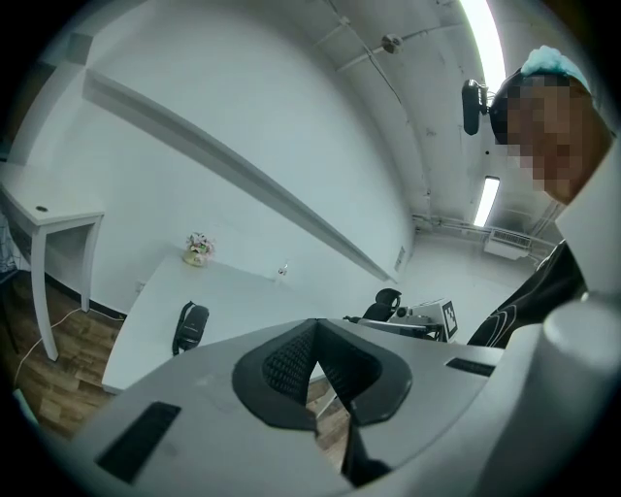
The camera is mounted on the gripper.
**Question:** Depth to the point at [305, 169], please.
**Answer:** The depth is 1.103 metres.

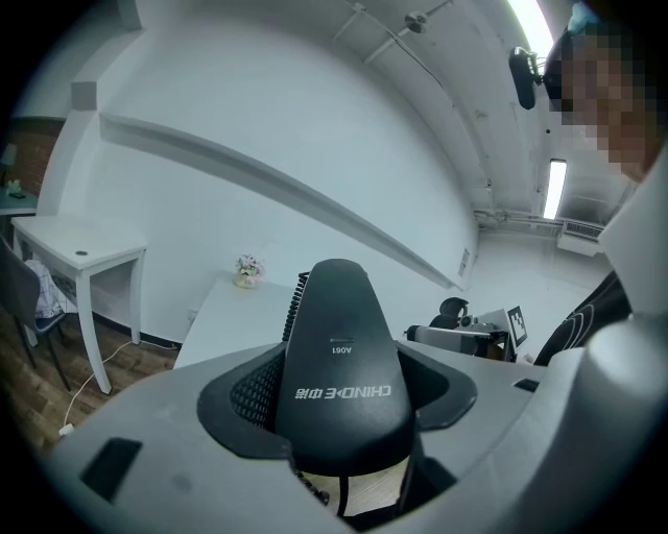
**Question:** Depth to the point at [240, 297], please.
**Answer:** The depth is 0.685 metres.

